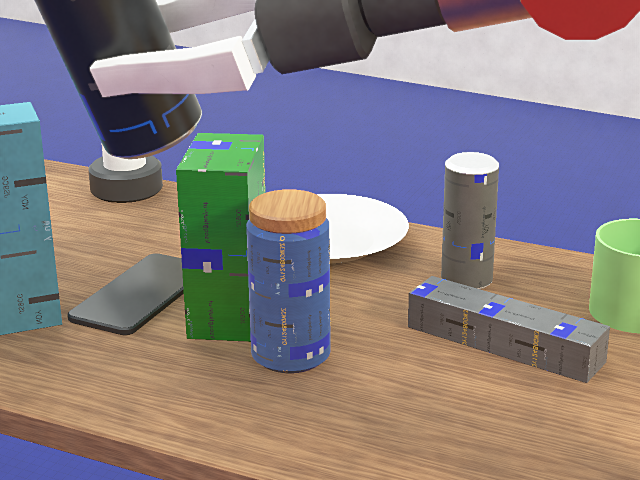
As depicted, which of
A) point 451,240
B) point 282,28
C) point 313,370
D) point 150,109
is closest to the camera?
point 282,28

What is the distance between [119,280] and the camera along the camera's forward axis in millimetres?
1243

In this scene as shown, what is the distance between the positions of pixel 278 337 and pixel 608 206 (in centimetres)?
286.7

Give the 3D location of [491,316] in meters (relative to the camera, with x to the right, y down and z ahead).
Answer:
(0.156, 0.070, 1.102)

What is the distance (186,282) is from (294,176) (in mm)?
2914

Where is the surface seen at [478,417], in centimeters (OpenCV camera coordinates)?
(13.4, 15.0, 102.0)

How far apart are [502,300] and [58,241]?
0.52 m

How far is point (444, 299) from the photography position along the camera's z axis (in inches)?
44.59

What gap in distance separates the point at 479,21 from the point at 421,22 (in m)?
0.03

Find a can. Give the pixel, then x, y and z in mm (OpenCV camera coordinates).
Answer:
(469, 219), at (147, -20, 1194)

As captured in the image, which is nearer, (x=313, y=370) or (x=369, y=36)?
(x=369, y=36)

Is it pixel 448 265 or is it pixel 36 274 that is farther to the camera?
pixel 448 265

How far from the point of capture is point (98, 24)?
2.283 feet

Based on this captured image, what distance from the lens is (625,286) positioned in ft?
3.72

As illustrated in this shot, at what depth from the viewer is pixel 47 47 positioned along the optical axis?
5490 mm

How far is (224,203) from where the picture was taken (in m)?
1.08

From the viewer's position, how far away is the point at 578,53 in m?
4.55

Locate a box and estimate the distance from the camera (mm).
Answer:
(509, 328), 1094 mm

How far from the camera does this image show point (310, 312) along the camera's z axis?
41.79 inches
